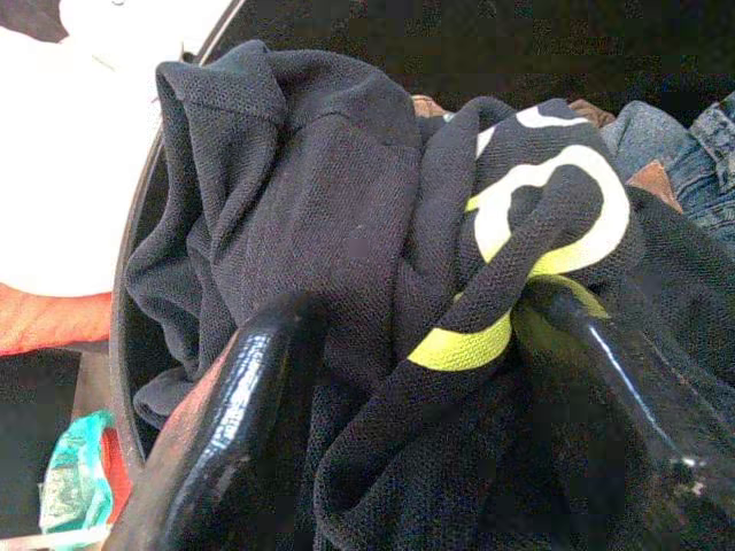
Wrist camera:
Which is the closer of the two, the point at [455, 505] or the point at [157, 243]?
the point at [455, 505]
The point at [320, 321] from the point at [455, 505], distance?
I'd say 1.7 inches.
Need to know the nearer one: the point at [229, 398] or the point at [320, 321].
the point at [229, 398]
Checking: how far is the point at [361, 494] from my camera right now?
3.6 inches or so.
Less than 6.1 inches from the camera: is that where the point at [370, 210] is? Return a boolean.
True
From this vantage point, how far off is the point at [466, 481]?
It's 3.6 inches away.
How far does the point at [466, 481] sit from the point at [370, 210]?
Best guess: 2.4 inches.
